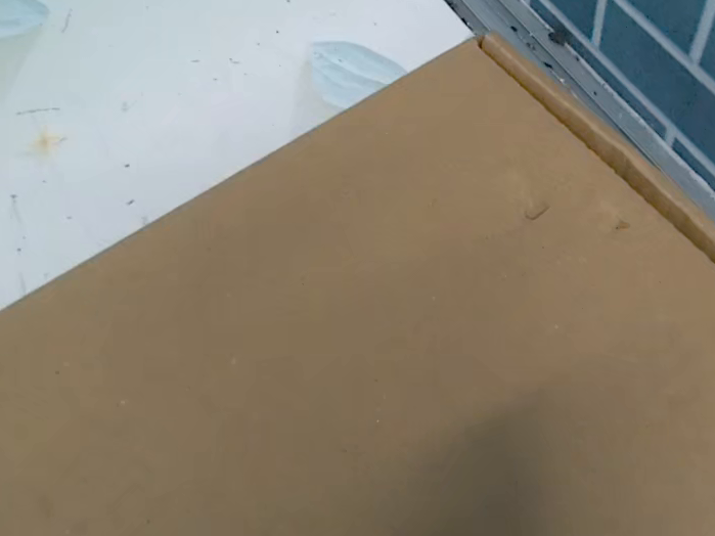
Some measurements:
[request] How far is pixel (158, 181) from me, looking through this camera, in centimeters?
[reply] The depth is 29.7 centimeters.
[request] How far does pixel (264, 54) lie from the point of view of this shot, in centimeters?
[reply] Its depth is about 32.8 centimeters.
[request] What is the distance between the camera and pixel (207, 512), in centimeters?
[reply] Approximately 17.4 centimeters.
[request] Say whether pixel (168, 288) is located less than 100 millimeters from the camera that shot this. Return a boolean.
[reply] false
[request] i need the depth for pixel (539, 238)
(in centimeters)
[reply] Maybe 20.0 centimeters.
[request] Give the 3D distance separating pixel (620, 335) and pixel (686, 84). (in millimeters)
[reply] Just about 171 millimeters.
